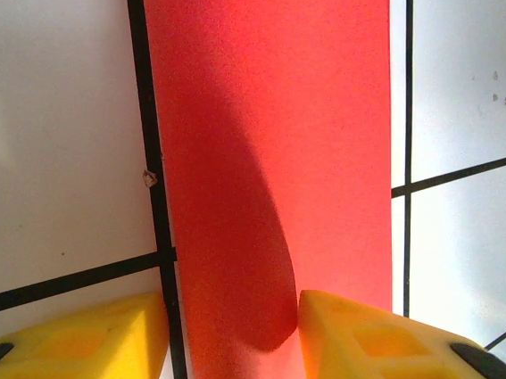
the red sheet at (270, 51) approach depth from fingertips:
0.024 m
up/down move to align with the red sheet (tool frame):
up by 0.061 m
the red sheet horizontal offset from tool tip:
right by 0.011 m
